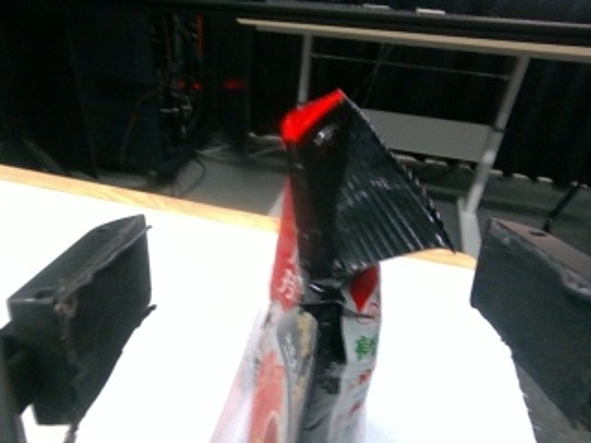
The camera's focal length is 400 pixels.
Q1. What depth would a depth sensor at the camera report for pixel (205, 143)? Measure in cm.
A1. 222 centimeters

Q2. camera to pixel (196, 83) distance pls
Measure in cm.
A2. 211 centimeters

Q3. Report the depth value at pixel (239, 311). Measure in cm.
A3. 35 centimeters

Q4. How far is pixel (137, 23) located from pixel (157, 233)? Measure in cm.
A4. 132 centimeters

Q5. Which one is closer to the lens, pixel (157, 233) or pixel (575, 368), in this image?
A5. Pixel (575, 368)

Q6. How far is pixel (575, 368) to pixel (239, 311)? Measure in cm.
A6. 30 centimeters

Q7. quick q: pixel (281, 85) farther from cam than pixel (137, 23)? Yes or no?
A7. Yes

